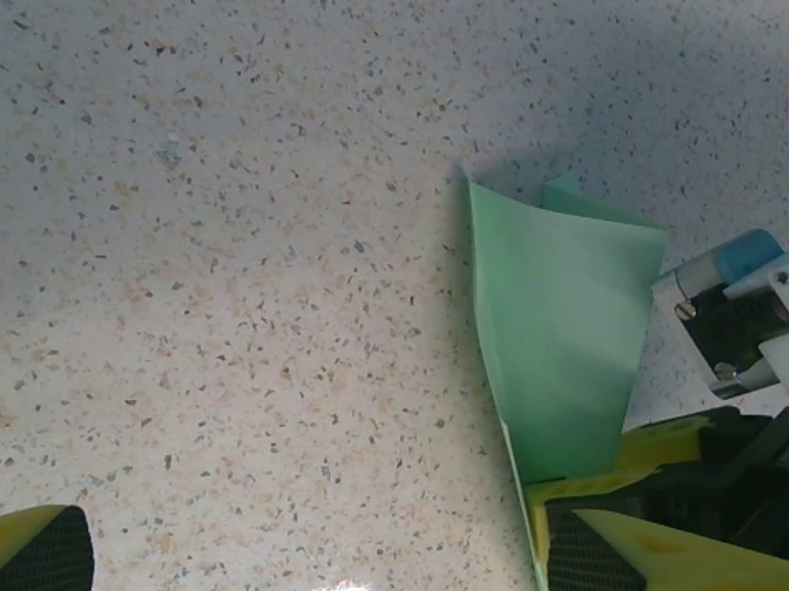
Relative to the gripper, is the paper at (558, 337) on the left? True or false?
False.

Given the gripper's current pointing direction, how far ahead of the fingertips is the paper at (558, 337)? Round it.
0.15 m.

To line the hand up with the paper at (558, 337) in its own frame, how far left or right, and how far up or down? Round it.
Right: 0.09 m / down: 0.05 m.

